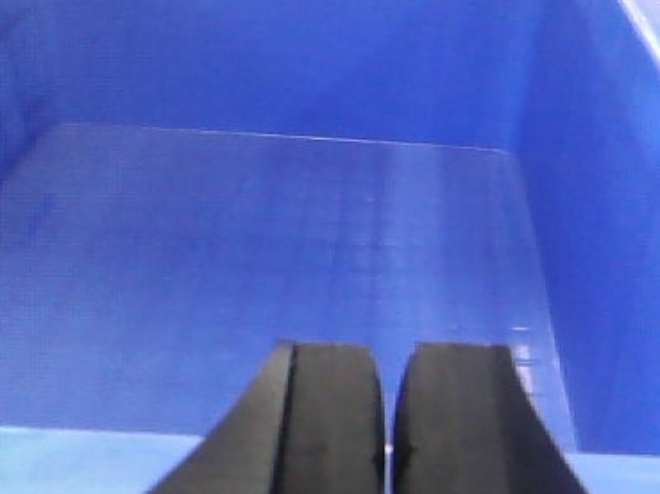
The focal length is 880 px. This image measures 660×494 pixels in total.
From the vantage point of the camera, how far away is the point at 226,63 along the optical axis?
0.518 metres

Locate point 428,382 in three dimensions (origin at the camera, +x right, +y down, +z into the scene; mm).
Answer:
(11, 16, 103)

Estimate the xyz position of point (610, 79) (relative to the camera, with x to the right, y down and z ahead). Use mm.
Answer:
(107, -64, 330)

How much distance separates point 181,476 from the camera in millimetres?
88

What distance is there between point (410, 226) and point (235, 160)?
0.383 feet

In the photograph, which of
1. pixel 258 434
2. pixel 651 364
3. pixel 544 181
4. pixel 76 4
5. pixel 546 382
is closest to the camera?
pixel 258 434

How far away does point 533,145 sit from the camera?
0.472 meters

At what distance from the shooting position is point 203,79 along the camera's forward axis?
52.5 centimetres

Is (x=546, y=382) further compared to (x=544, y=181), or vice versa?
(x=544, y=181)

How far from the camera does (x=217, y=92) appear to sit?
52.9 cm

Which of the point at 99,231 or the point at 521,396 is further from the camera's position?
the point at 99,231

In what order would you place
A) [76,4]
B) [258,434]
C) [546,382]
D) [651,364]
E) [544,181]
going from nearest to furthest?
[258,434] < [651,364] < [546,382] < [544,181] < [76,4]

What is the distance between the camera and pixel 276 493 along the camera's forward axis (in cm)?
8.7

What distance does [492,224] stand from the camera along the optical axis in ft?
1.535

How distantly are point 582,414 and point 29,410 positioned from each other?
0.213 meters

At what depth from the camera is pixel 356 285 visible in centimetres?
42.5

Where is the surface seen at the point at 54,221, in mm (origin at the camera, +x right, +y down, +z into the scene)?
(-141, -14, 459)

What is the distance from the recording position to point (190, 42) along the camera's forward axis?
0.512 meters

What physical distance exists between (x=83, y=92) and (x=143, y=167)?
68 mm

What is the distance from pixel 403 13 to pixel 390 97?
0.052 meters

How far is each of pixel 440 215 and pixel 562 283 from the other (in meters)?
0.099

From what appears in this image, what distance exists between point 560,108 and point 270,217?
0.160 meters

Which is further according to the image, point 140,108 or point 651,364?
point 140,108
